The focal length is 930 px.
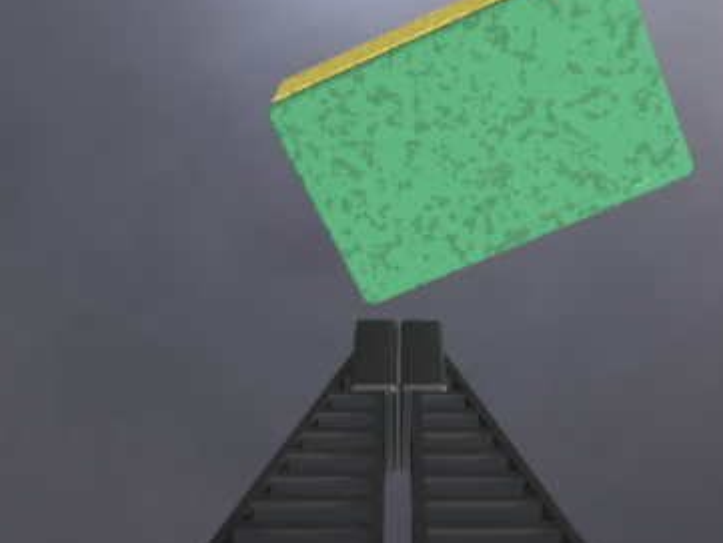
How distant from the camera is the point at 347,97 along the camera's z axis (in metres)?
0.249

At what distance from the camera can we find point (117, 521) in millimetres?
353

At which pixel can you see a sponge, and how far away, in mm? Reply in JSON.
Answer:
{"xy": [483, 123], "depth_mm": 250}

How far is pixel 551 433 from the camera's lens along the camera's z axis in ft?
1.081

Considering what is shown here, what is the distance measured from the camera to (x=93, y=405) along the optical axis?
1.087 ft

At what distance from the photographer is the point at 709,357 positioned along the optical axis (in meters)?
0.314
